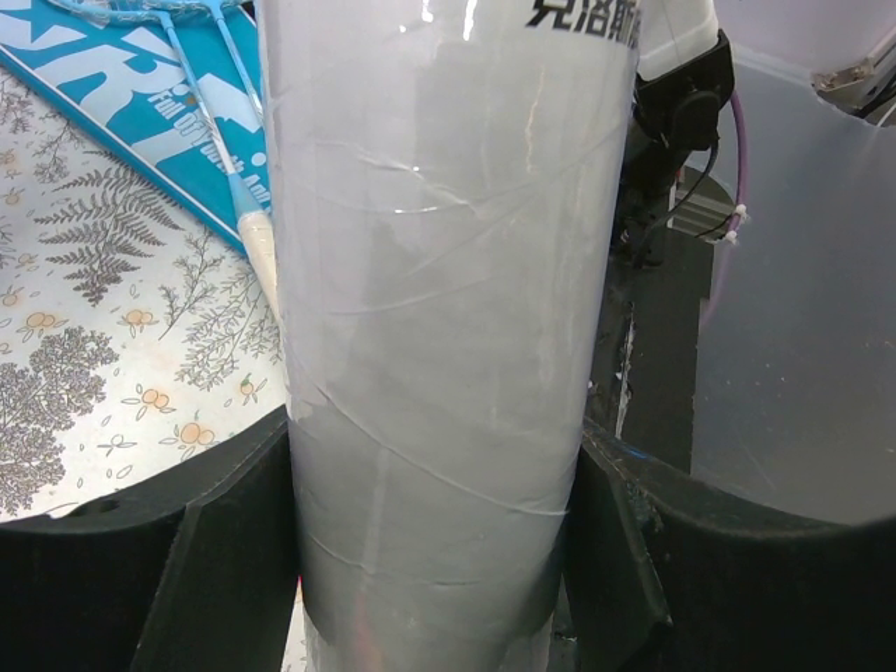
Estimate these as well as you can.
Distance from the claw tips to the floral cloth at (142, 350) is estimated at 28.2 cm.
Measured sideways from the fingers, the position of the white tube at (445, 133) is 0.3 cm to the right.
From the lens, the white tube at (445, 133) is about 7.1 cm away.
